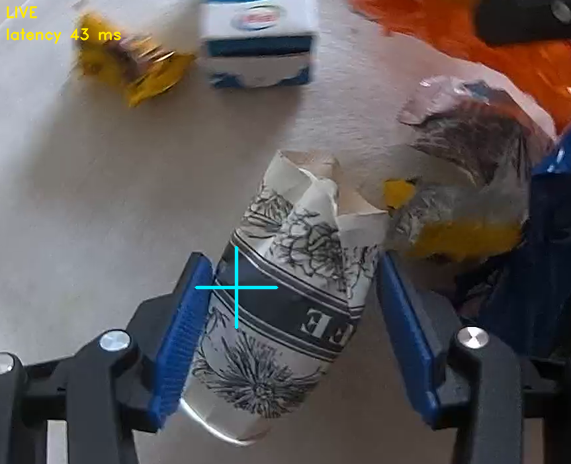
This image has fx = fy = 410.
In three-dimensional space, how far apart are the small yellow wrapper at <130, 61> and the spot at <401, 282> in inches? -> 5.8 inches
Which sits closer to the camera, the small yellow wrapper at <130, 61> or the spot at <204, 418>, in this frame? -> the spot at <204, 418>
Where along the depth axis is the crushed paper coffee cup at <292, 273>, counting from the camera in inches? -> 4.3 inches
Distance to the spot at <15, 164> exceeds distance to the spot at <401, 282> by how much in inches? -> 3.1 inches
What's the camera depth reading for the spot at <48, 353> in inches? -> 6.1 inches
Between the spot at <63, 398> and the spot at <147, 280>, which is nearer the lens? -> the spot at <63, 398>
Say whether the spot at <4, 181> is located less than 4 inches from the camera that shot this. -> no
